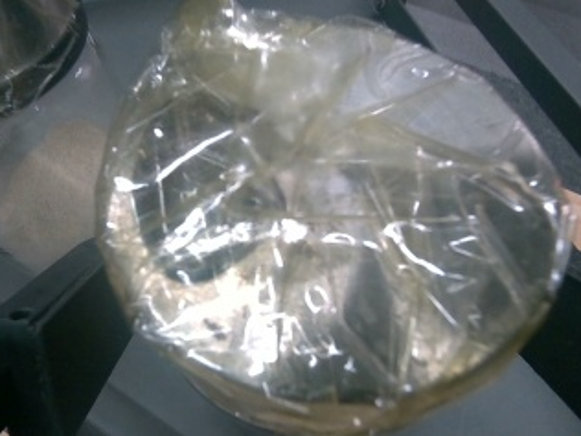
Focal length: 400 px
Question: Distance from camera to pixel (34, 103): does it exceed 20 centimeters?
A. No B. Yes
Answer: A.

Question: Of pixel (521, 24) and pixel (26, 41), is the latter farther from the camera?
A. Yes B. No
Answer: B.

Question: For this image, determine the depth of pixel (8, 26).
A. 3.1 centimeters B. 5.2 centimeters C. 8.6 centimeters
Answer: C.

